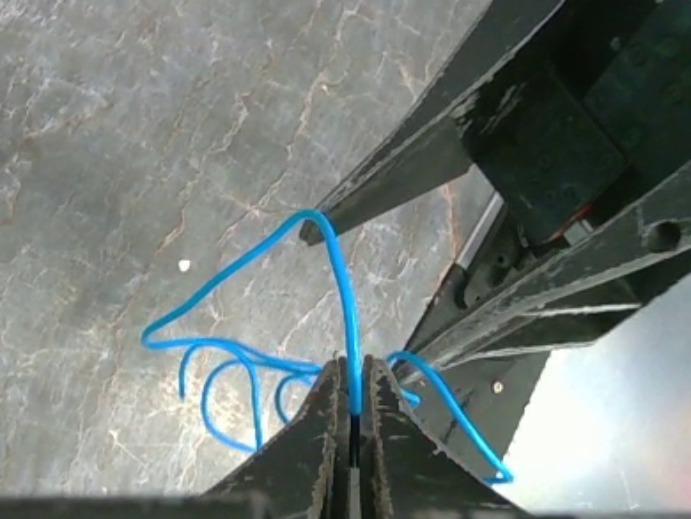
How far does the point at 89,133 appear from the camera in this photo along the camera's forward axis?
1.243 ft

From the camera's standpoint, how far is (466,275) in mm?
506

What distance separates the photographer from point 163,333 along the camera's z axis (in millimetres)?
383

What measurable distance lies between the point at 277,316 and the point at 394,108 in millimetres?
177

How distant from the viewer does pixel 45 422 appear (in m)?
0.344

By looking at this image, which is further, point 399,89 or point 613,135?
point 399,89

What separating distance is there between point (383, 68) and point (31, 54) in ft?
0.760

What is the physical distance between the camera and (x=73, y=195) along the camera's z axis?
37.0cm

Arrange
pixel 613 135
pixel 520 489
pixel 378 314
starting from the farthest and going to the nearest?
pixel 520 489 → pixel 378 314 → pixel 613 135

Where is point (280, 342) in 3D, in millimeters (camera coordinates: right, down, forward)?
(-39, 50, 420)

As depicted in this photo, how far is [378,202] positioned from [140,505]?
0.621ft

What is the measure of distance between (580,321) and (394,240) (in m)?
0.262

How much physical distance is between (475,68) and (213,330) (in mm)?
250

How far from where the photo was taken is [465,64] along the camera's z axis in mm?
198

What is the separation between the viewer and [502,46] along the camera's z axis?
0.193 meters

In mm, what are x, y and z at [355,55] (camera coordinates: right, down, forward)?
(7, -141, 485)

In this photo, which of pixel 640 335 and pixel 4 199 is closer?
pixel 4 199

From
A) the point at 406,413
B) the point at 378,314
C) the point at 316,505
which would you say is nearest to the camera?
the point at 316,505

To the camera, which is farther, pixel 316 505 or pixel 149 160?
pixel 149 160

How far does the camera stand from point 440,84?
0.654ft

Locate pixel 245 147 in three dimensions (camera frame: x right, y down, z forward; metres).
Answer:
(-0.061, -0.068, 0.428)

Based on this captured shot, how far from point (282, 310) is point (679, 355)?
41.1cm

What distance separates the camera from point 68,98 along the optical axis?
376 millimetres
